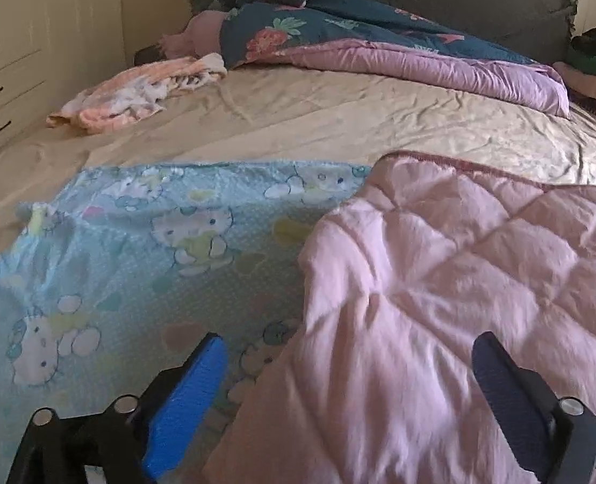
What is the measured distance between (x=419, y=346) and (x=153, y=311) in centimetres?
21.5

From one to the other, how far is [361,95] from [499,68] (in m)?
0.543

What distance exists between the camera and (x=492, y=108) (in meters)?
0.739

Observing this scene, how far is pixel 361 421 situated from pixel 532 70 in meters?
1.227

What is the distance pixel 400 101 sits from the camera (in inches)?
27.76

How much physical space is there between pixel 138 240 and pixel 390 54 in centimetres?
88.0

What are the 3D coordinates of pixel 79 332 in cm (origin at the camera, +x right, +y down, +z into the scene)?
(-19.8, 7.7, 24.0)

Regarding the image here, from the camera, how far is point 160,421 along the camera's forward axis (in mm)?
68

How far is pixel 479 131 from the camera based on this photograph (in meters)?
0.590

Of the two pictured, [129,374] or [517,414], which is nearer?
[517,414]

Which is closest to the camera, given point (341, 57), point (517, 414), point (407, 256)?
point (517, 414)

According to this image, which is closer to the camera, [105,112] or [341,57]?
[105,112]

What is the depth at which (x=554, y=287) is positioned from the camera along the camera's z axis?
147 mm

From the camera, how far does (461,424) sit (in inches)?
4.21

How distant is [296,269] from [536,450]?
246mm

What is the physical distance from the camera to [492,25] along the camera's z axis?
1208 mm

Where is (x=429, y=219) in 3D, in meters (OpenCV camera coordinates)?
(0.088, -0.016, 0.211)

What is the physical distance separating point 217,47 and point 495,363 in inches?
48.09

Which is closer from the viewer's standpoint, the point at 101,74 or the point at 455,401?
the point at 455,401

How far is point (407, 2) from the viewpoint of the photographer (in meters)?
1.275

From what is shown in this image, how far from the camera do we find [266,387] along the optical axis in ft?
0.452

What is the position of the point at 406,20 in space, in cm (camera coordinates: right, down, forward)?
(35.4, -80.4, 95.2)

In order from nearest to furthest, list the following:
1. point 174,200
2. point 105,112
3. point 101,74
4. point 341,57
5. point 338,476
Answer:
1. point 338,476
2. point 174,200
3. point 105,112
4. point 341,57
5. point 101,74
